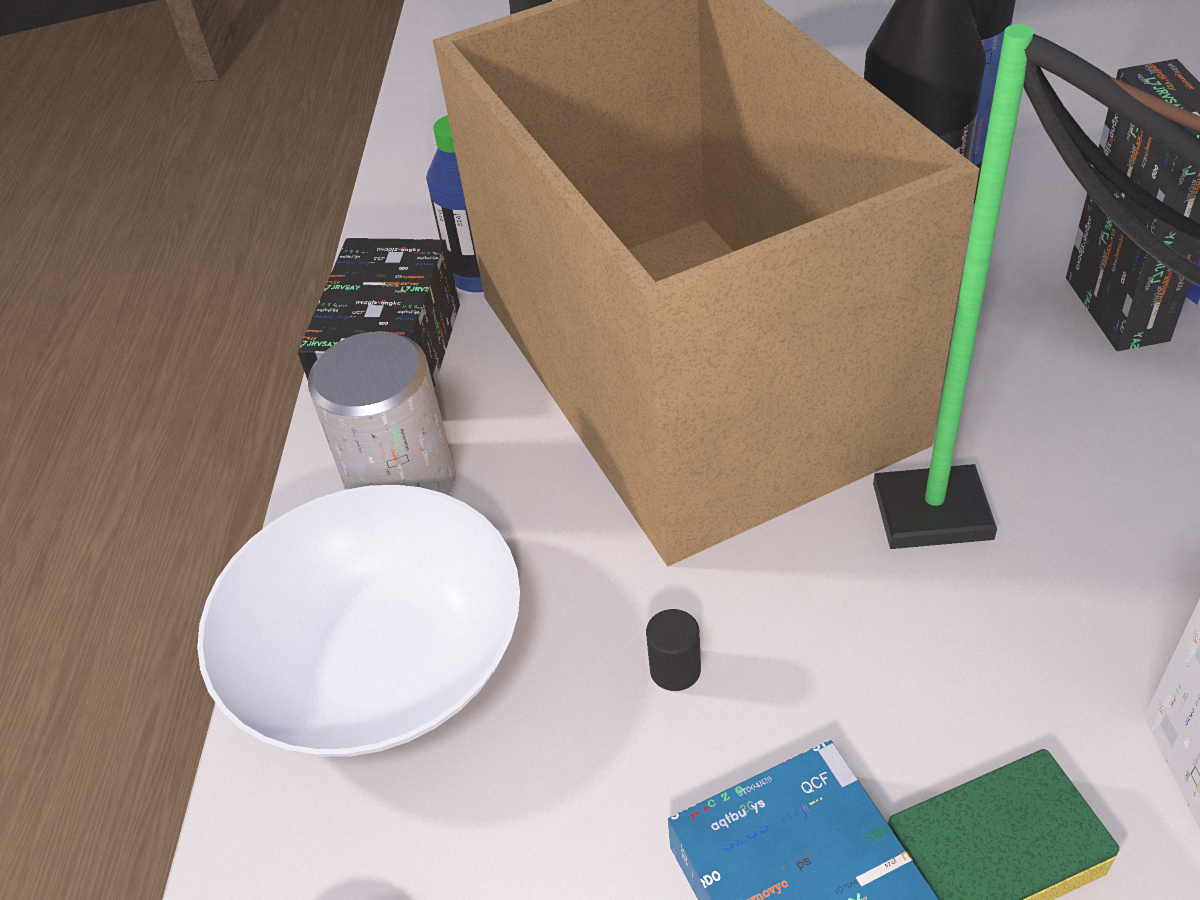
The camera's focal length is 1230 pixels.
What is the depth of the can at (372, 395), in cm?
77.0
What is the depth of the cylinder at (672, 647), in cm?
72.9
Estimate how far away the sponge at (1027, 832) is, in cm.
63.6
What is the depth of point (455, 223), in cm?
91.6
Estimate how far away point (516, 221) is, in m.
0.780
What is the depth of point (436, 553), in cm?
76.8
